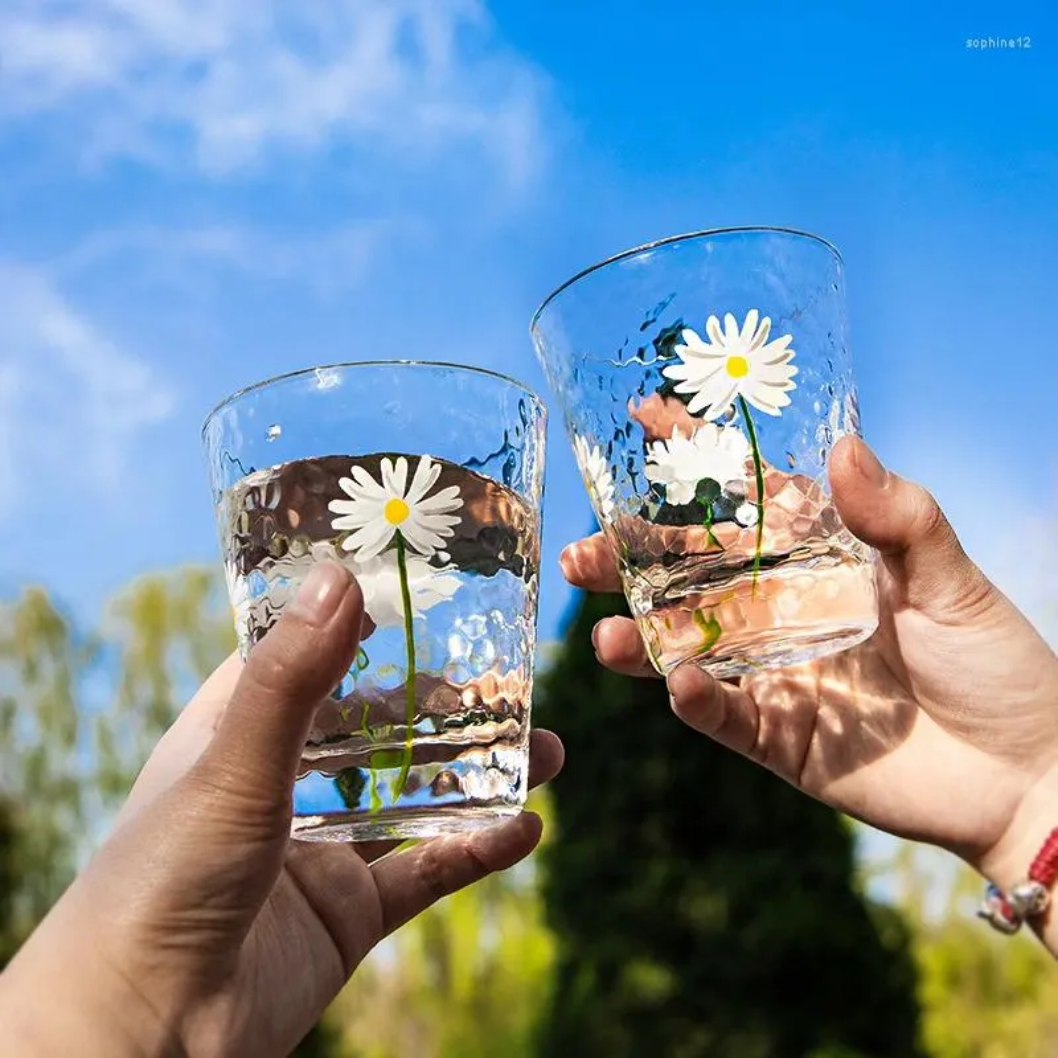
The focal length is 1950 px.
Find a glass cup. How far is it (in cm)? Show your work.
Position in the image: (413, 569)
Edge pixels: (357, 366), (441, 831)
Apparent span = √((441 − 357)² + (831 − 366)²) = 473 px
True span ≈ 10.8 cm
Depth = focal length × true span ÷ apparent span = 1950 × 10.8 ÷ 473 = 44.5 cm
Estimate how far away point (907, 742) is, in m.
0.543
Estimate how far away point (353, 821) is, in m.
0.444
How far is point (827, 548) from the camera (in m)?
0.479
